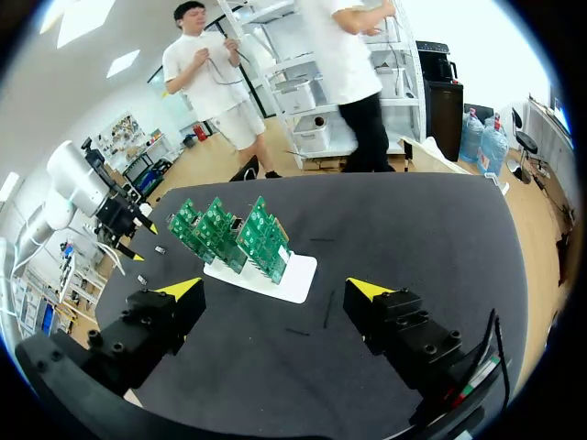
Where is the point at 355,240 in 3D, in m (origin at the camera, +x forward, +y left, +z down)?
(0.301, -0.121, 0.044)

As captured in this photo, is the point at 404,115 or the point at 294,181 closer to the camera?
the point at 294,181

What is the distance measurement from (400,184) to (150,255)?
0.702 metres

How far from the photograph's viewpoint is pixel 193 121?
4.040 m

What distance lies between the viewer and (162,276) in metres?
0.420

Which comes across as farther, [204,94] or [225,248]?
[204,94]

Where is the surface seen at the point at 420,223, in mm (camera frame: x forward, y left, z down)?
(266, -234, 16)

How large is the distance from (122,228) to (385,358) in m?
0.569

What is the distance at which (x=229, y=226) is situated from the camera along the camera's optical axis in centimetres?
28.1

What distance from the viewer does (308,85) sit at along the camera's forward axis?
1126mm

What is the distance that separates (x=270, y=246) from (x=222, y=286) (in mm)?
169

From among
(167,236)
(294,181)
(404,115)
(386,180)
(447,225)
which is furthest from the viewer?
(404,115)

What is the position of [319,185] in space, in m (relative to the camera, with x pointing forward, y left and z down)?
(0.425, -0.085, -0.063)

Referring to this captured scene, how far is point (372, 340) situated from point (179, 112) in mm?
5277

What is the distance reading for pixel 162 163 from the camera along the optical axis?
3681mm

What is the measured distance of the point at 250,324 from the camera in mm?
268

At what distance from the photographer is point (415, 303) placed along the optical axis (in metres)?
0.063

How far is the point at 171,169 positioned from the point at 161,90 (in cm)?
212.9

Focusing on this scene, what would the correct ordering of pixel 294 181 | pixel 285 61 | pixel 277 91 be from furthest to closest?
pixel 277 91 → pixel 285 61 → pixel 294 181

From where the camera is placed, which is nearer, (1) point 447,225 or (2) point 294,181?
(1) point 447,225

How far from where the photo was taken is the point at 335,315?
23.3cm

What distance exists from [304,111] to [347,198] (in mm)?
1185

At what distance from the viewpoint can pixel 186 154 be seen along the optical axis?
12.928 ft
